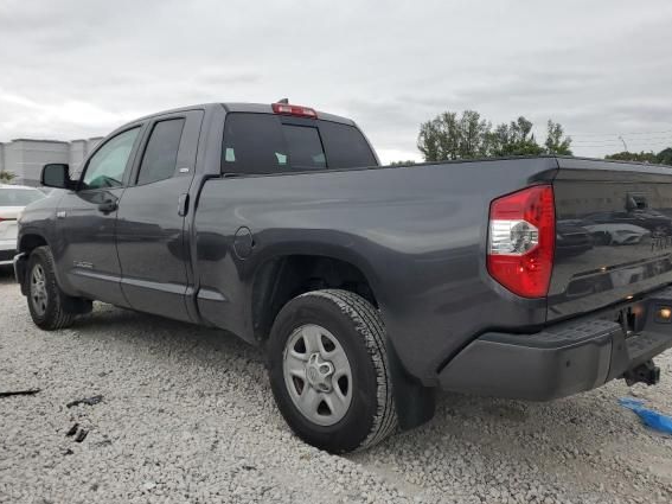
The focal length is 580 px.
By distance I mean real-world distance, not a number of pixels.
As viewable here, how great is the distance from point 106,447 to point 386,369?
5.01ft

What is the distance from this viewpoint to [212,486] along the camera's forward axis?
8.38ft

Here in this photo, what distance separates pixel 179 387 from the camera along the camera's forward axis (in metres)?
3.80

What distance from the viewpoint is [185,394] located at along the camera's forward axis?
12.1 feet

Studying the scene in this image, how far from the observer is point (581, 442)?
307 cm

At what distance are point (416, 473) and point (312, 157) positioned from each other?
2.34 metres

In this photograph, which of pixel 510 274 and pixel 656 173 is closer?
pixel 510 274

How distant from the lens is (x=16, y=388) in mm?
3783

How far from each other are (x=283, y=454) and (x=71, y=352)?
2.57 metres

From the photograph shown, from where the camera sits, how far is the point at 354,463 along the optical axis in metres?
2.76

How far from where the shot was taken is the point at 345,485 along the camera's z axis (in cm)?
259

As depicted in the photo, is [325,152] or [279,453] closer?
[279,453]

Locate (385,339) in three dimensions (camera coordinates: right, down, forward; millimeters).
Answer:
(225, 397, 2602)

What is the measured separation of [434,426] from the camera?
3.24 meters

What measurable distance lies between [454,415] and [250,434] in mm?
1189

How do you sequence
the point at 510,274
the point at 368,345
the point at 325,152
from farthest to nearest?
1. the point at 325,152
2. the point at 368,345
3. the point at 510,274

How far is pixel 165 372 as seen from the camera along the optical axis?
4.10m

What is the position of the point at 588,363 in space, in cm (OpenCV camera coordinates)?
(96, 42, 219)

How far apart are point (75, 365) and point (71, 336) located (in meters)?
0.94

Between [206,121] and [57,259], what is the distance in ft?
7.22

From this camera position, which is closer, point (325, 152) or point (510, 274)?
point (510, 274)

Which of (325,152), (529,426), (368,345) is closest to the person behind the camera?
(368,345)

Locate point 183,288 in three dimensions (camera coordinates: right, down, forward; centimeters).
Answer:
(-96, 23, 362)
